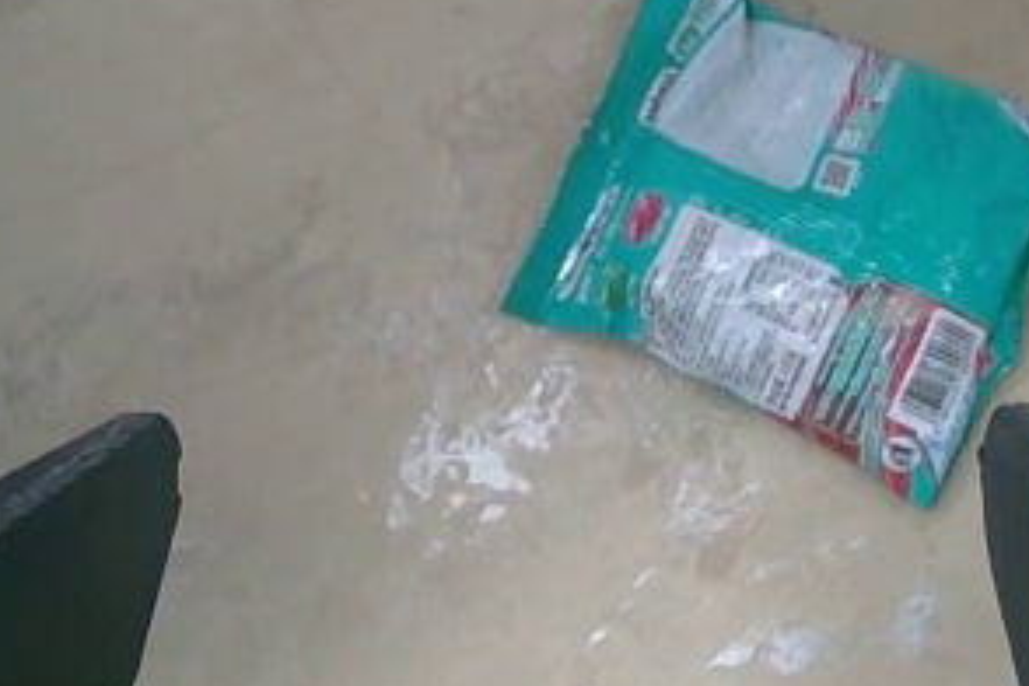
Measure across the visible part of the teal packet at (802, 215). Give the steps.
Real size ~ 14.9 cm
Opposite edges: (592, 118), (1021, 316)
Size in the image = sqrt((1021 - 592)**2 + (316 - 118)**2) = 472 px
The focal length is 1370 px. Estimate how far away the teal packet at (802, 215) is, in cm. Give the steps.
Depth = focal length * real size / size in the image = 1370 * 14.9 / 472 = 43.2 cm
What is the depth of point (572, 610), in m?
0.427
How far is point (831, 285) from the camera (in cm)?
40.7
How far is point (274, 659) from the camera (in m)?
0.440
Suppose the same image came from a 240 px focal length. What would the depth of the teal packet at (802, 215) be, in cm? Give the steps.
Depth = focal length * real size / size in the image = 240 * 14.9 / 472 = 7.6 cm
